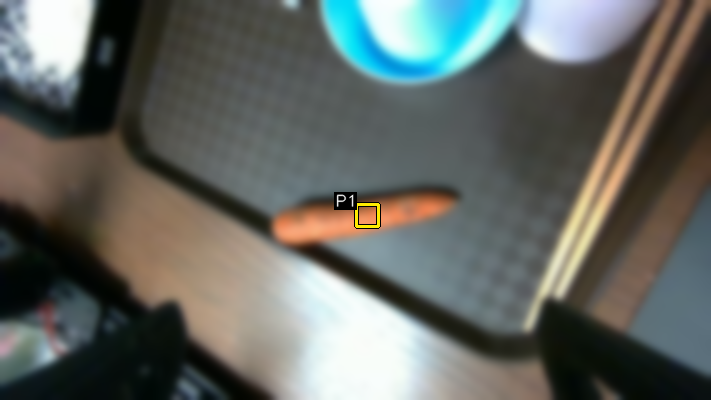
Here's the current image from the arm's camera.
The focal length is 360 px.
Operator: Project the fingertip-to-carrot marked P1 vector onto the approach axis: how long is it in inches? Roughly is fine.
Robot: 6
